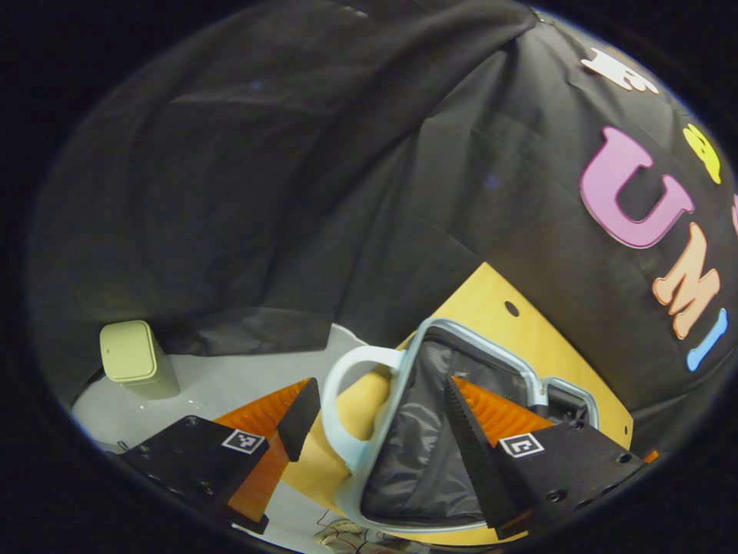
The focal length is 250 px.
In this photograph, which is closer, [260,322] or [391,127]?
[391,127]

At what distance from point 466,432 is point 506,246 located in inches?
26.75

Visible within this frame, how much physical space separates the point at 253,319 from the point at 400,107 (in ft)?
3.093

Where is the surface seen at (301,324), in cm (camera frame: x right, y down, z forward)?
(-28.5, 22.4, 99.1)

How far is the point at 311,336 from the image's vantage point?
105.1cm

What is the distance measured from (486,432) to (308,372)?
3.594ft

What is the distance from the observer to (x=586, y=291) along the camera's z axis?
494mm

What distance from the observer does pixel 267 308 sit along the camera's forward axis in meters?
0.873

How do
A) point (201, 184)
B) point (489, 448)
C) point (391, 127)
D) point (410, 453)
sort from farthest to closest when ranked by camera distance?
point (391, 127) > point (201, 184) > point (410, 453) > point (489, 448)

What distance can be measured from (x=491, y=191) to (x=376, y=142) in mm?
349

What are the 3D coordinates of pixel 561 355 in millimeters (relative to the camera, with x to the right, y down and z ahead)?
(525, 246, 489)

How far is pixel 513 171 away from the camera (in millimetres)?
521

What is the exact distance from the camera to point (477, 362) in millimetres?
301

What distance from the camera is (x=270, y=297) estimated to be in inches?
32.99

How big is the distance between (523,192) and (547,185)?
75 millimetres

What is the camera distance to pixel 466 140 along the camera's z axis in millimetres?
554

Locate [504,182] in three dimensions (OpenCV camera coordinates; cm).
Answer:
(36.4, -29.6, 55.2)

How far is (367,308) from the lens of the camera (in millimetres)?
1051

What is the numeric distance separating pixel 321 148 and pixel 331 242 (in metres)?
0.353

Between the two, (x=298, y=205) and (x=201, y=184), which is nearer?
(x=201, y=184)

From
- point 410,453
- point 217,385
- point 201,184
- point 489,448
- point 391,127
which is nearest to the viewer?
point 489,448

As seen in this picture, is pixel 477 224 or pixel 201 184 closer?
pixel 201 184

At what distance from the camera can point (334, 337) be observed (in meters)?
1.203
